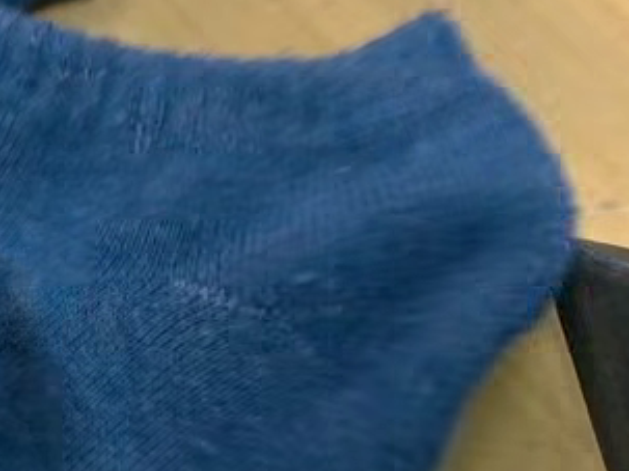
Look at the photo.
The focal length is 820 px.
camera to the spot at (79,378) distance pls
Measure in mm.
100 millimetres

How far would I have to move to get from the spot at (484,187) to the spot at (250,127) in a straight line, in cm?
3.3 centimetres

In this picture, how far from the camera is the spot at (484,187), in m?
0.109 metres

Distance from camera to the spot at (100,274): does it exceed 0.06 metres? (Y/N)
Y

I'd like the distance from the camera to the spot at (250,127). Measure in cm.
11.7 centimetres

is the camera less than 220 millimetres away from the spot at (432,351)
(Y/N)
Y

